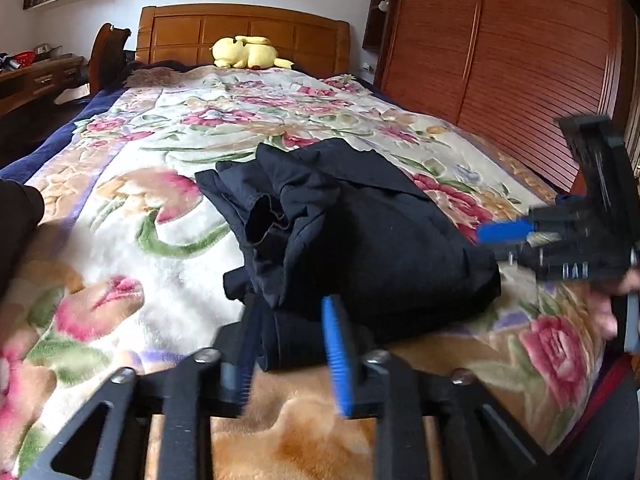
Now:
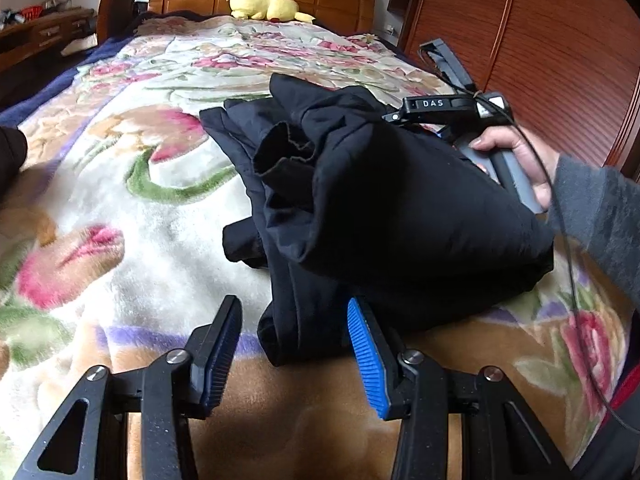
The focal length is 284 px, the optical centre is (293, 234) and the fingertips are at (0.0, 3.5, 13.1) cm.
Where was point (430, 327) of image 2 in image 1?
[395, 339]
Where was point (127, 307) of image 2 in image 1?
[153, 337]
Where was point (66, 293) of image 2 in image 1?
[101, 329]
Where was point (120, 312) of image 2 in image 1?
[149, 340]
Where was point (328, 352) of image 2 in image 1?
[307, 362]
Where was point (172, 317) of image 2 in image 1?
[188, 342]
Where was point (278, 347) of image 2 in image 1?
[265, 359]
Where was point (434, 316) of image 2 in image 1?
[397, 332]
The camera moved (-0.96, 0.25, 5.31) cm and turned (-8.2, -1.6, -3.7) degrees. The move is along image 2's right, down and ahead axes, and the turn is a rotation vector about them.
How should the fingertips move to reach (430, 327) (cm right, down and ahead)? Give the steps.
In image 1: (395, 339)
Lens distortion: too large to triangulate
Estimated depth ≈ 13.9 cm
Right of the camera ≈ 7.7 cm
Down from the camera ≈ 5.2 cm
From the fingertips = (right, down, depth) − fingertips = (7.7, 5.2, 13.9) − (0.0, 3.5, 13.1) = (7.7, 1.7, 0.8) cm
Between the fingers? no
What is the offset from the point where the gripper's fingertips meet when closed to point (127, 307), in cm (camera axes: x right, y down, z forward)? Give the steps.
In image 1: (153, 337)
Lens distortion: large, but it has little effect on this depth
Corrected for the turn = (153, 337) rotated by (8.2, 1.6, 3.7) degrees = (163, 284)
Shift in x = 163 − 127 = 36 px
Pixels from centre = 163 − 293 = -130 px
Depth = (focal length × move right − pixels from centre × move ahead) ÷ shift = (284 × (-0.96) − (-130) × 5.31) ÷ 36 = (-272.64 − (-690.3)) ÷ 36 = 417.66 ÷ 36 = 11.6 cm
Right of the camera ≈ -8.0 cm
Down from the camera ≈ 3.5 cm
From the fingertips = (right, down, depth) − fingertips = (-8.0, 3.5, 11.6) − (0.0, 3.5, 13.1) = (-8.0, 0.0, -1.5) cm
Between the fingers? no
